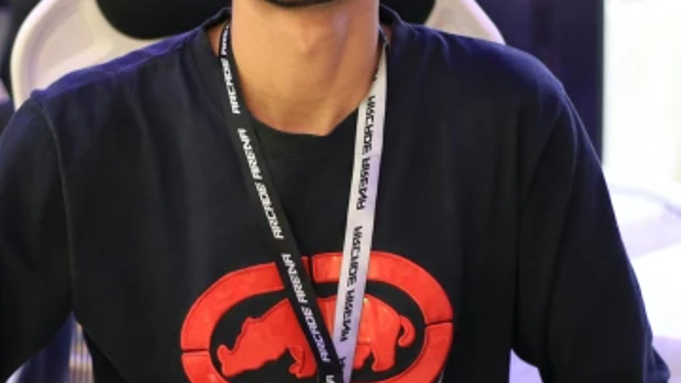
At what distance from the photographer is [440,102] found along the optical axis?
124 centimetres

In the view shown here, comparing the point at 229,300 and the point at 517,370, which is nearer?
the point at 229,300

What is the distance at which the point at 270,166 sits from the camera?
1201 millimetres

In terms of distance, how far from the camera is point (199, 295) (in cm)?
118

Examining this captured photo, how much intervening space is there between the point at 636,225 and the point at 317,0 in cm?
120

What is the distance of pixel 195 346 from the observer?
118 centimetres

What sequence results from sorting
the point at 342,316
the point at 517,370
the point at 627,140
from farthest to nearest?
the point at 627,140 > the point at 517,370 > the point at 342,316

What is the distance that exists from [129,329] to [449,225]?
278 mm

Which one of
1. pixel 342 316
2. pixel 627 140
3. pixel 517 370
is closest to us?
pixel 342 316

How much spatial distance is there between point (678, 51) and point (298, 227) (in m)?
3.66

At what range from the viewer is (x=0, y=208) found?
45.9 inches

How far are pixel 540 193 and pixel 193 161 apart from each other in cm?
29

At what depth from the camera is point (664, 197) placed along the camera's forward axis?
2388 millimetres

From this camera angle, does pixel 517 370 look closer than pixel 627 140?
Yes

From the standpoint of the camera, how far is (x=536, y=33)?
1.78m

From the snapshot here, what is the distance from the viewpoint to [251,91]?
1224 millimetres

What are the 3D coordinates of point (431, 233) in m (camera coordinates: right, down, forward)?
(0.07, 0.03, 1.20)

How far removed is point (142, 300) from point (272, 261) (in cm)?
11

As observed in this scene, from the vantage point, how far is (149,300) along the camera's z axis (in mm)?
1195

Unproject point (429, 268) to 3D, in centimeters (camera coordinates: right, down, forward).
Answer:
(7, 6, 119)

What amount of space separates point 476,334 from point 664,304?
56 centimetres

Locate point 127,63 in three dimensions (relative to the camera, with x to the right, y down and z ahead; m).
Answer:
(-0.19, -0.11, 1.25)

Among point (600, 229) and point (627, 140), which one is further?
point (627, 140)
